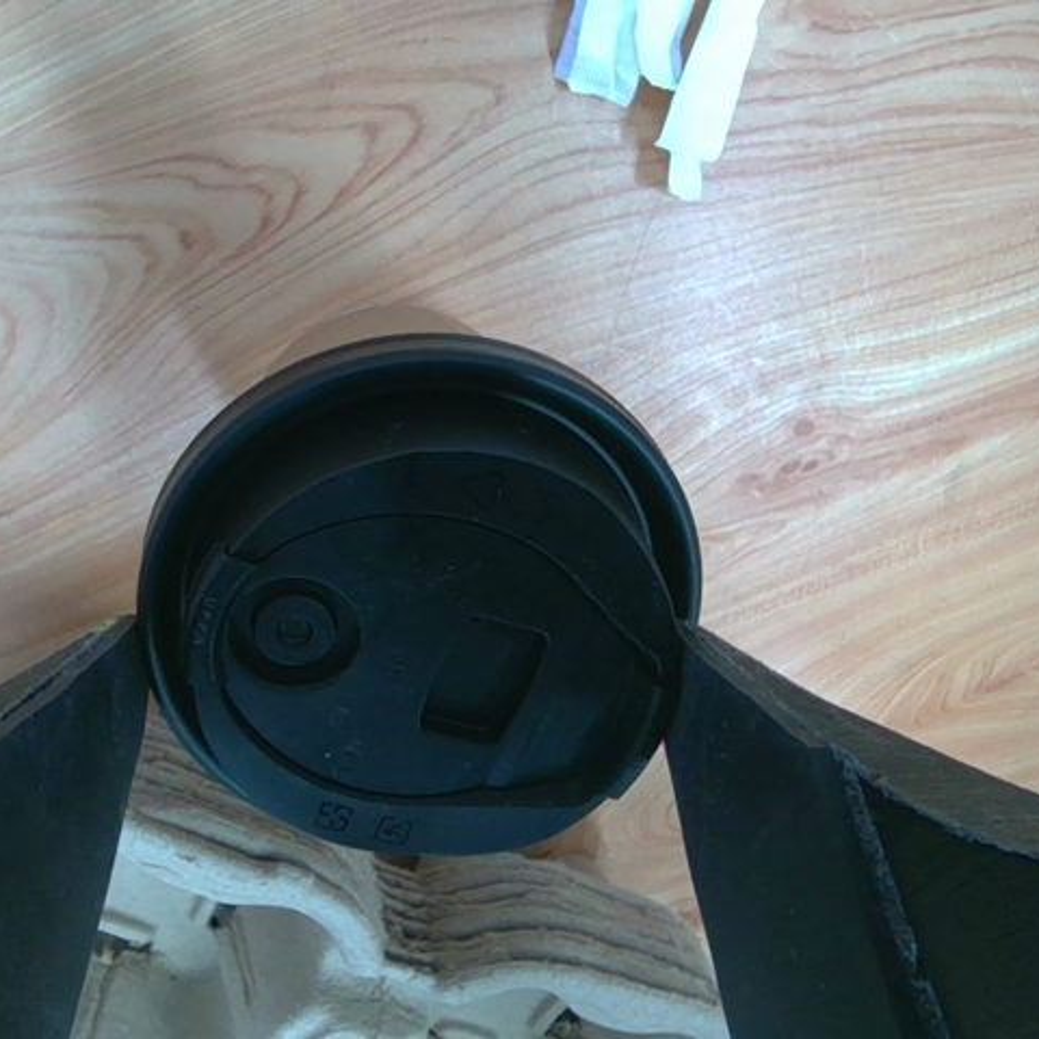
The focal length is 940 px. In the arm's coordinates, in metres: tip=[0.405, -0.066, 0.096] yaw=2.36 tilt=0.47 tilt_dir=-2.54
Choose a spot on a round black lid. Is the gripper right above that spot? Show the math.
Round black lid: at (418, 568)
Going straight down, the gripper lands at: (404, 643)
Gap right in the picture ~ 0.001 m
Gap up in the picture ~ 0.021 m
Picture right, in the arm's axes = (cos(yaw), sin(yaw)) = (cos(2.36), sin(2.36)) = (-0.710, 0.704)
Picture up, in the arm's axes = (-sin(yaw), cos(yaw)) = (-0.704, -0.710)
Move = gap right * picture right + gap up * picture up = 0.001 * (-0.710, 0.704) + 0.021 * (-0.704, -0.710) = (-0.015, -0.014) m
Target = tip + move = (0.405, -0.066) + (-0.015, -0.014) = (0.390, -0.080) m
Distance to move = sqrt((-0.015)**2 + (-0.014)**2) = 0.021 m
Lined up (within 0.02 m)? 0.021 >= 0.02, so no
